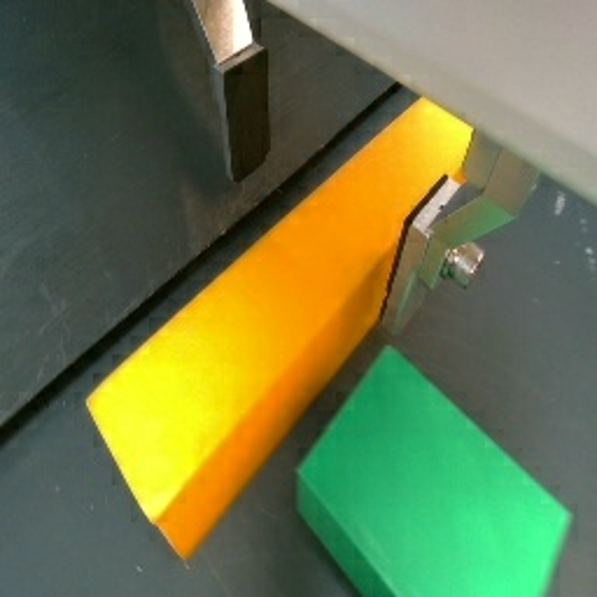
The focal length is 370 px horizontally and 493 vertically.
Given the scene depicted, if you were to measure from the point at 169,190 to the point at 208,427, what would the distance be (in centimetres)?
9.6

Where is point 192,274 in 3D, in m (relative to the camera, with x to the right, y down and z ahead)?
(-0.048, -0.010, 0.178)

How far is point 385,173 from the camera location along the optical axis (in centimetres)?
15.6

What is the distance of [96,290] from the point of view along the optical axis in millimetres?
149

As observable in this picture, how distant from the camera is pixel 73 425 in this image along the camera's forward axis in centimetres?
14.2

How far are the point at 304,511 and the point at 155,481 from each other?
49mm

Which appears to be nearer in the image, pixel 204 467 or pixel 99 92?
pixel 204 467

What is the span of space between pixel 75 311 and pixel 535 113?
15.5 centimetres

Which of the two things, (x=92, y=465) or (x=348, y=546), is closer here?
(x=348, y=546)

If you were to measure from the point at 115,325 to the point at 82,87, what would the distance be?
0.241 ft

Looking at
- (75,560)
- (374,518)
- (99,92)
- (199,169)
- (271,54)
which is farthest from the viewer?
(271,54)

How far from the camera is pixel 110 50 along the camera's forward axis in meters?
0.15

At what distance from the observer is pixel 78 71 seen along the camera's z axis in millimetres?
145

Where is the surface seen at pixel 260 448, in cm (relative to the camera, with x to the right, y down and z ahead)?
(-1.1, 3.8, 12.5)

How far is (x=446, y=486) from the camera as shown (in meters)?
0.10

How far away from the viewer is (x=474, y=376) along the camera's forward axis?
152mm

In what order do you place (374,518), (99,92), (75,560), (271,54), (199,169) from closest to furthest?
(374,518) < (75,560) < (99,92) < (199,169) < (271,54)

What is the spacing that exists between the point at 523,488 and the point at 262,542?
80 millimetres

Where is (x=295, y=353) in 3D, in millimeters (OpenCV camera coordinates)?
(1, 12, 114)

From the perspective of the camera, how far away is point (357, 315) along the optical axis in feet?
0.47

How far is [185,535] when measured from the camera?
0.358 feet

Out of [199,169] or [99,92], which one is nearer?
[99,92]
